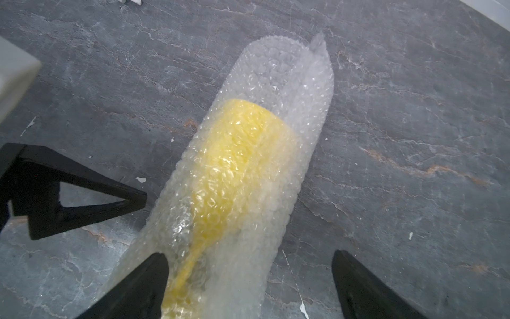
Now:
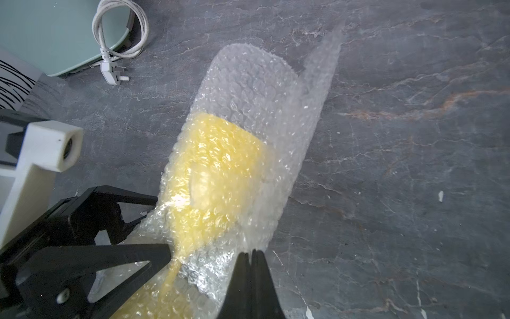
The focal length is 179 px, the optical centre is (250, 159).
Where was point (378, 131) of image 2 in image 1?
[384, 173]
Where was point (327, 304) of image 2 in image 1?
[318, 301]
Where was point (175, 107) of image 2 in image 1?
[201, 70]
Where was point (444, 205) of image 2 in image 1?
[411, 242]
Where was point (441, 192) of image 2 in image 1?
[411, 233]
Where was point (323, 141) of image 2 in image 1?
[343, 166]
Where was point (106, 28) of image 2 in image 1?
out of view
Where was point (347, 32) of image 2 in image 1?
[380, 79]
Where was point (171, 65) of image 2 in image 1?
[203, 16]
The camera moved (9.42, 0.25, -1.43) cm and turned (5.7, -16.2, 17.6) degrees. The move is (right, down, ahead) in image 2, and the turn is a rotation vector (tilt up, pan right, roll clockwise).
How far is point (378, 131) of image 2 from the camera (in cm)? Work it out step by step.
Match in image 1: (384, 173)
Lens distortion: small
Without the rotation = (384, 173) rotated by (-5.7, 16.2, -17.6) degrees = (487, 134)
Shift in x = 487 - 378 = 109 px
Pixels from centre = 487 - 250 = 237 px
Depth = (focal length * move right - pixels from centre * move ahead) / shift = (179 * 9.42 - 237 * (-1.43)) / 109 = (1686.18 - (-338.91)) / 109 = 2025.09 / 109 = 18.6 cm
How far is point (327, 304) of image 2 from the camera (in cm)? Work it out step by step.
Match in image 1: (318, 301)
Lens distortion: small, but non-square pixels can throw off triangulation
Depth: about 15.8 cm
